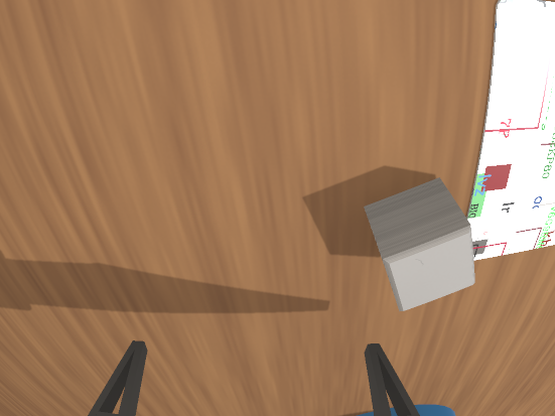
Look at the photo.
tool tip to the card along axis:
18 mm
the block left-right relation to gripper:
right
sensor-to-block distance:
87 mm
